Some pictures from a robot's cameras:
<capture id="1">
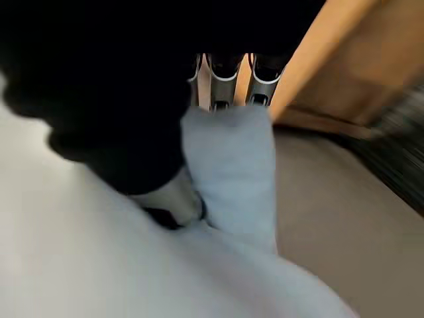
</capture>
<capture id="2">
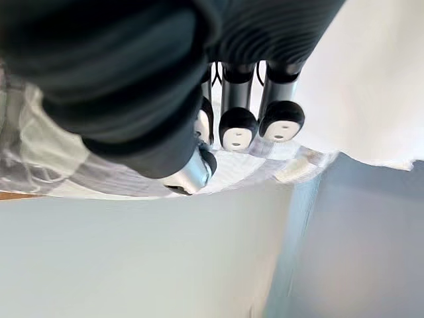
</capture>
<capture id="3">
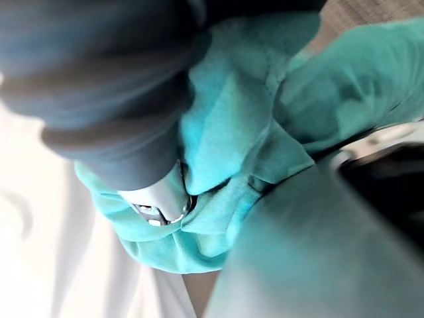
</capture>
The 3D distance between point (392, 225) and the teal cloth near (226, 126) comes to 71 mm.
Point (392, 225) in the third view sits 72 mm from the camera.
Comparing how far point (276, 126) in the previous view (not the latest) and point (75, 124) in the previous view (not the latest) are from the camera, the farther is point (276, 126) in the previous view (not the latest).
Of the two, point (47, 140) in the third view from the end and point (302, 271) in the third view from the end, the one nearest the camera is point (47, 140) in the third view from the end.
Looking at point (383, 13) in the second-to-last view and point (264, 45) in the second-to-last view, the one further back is point (383, 13) in the second-to-last view.
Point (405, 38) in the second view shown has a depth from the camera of 174 mm.
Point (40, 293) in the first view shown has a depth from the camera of 69 mm.
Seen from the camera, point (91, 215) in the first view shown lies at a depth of 83 mm.
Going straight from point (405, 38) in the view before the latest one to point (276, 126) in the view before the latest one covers 176 mm.
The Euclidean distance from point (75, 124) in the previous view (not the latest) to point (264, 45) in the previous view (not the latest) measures 70 mm.
